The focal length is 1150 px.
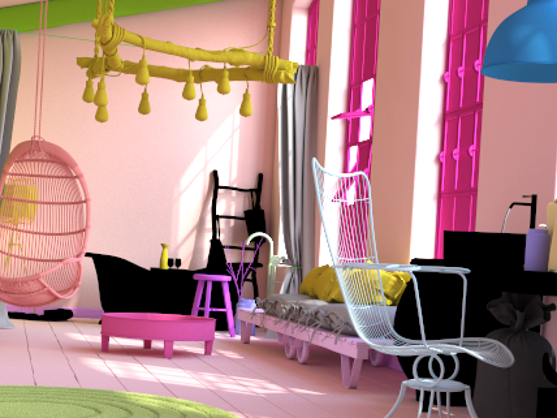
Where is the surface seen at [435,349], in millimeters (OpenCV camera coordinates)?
(657, 589, 4795)

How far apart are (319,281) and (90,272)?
4362 mm

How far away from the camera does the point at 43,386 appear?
6.45m

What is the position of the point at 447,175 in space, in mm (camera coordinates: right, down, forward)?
(1253, -249, 8585)

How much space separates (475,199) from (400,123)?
1264 mm

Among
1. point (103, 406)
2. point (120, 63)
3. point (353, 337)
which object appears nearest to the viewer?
point (103, 406)

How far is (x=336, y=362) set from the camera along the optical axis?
8.99 m

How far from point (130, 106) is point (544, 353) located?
27.6 feet

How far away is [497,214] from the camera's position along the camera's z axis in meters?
7.11

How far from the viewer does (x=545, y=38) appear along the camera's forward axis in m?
5.02

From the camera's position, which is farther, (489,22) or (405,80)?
(405,80)

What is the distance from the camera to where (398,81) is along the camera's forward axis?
9.15 meters

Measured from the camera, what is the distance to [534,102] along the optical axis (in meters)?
6.72

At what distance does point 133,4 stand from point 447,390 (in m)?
8.84

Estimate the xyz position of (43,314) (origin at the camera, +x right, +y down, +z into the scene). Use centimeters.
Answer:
(-244, 110, 1197)

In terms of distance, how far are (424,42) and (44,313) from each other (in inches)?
208

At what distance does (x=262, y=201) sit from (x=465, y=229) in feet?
17.7

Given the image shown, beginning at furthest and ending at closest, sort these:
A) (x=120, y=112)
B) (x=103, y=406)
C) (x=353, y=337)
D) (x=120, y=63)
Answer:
(x=120, y=112) → (x=120, y=63) → (x=353, y=337) → (x=103, y=406)

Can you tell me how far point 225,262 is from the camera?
1291 centimetres

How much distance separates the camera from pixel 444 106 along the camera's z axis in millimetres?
8698

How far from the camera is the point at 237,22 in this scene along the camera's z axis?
1333cm

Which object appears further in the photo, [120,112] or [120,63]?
[120,112]
